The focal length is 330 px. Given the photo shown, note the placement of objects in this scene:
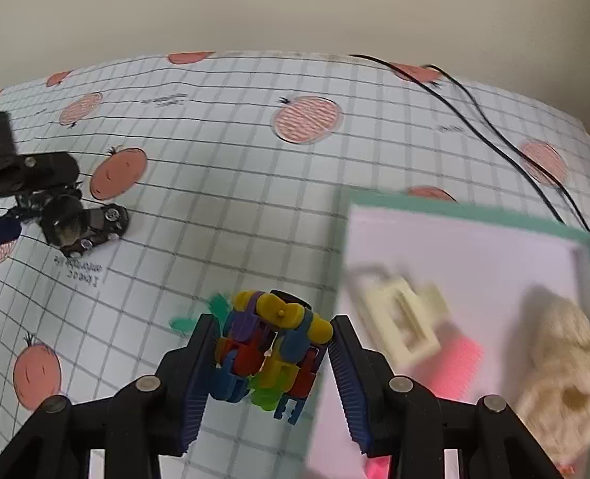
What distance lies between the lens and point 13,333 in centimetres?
21.8

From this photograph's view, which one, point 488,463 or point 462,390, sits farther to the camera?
point 462,390

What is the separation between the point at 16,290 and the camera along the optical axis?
240 millimetres

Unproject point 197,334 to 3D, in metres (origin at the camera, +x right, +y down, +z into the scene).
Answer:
(-0.032, 0.031, 0.100)

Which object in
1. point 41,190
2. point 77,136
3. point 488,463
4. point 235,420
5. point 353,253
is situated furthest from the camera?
point 77,136

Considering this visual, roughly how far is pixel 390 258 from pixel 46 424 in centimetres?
22.3

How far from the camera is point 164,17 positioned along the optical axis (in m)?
0.366

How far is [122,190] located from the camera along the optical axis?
282 mm

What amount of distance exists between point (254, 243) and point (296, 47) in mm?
305

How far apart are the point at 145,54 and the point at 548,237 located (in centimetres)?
58.1

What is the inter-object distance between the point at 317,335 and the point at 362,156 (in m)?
0.210

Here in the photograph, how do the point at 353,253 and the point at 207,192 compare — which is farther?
the point at 207,192

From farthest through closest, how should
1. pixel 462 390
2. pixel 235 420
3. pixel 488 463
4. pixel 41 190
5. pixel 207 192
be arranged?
pixel 207 192, pixel 235 420, pixel 462 390, pixel 41 190, pixel 488 463

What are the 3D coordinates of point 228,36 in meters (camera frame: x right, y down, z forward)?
(-0.089, -0.288, 0.388)

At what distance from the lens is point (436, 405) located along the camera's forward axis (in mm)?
70

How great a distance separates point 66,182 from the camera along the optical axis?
135 mm

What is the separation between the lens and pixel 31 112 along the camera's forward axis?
1.269ft

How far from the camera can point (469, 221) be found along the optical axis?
8.89 inches

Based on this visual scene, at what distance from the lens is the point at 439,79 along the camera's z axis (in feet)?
1.067

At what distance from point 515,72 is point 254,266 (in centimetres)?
42.6

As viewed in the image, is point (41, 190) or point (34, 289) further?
point (34, 289)

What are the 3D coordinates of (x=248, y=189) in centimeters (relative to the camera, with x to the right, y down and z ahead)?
(-3.9, -4.3, 27.0)

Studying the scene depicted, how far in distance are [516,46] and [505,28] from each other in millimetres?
29
